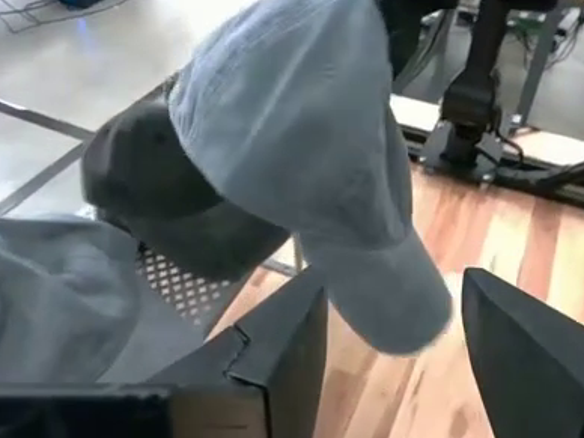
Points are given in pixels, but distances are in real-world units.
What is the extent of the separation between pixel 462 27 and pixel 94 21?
2.339 meters

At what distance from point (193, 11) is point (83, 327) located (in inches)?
130.28

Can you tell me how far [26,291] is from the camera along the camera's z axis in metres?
0.400

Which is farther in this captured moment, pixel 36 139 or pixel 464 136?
pixel 36 139

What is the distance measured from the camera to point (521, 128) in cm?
86.9

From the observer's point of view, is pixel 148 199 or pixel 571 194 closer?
pixel 148 199

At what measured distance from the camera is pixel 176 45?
118.22 inches

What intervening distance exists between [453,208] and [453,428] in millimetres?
352

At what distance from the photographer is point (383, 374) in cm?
56.6

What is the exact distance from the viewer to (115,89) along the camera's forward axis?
2693 millimetres

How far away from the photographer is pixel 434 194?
0.776 meters

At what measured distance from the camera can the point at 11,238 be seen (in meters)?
0.424

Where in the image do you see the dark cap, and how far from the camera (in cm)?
(145,179), 46.5 cm

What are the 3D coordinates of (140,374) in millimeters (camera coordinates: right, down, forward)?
(-118, 123, 404)

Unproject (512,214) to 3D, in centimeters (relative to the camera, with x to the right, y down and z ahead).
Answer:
(34.8, -0.7, 73.3)

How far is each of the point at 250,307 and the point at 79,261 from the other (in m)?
0.258

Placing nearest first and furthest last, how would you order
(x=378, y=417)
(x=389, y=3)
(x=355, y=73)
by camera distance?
(x=355, y=73), (x=389, y=3), (x=378, y=417)

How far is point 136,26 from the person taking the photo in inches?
125.63
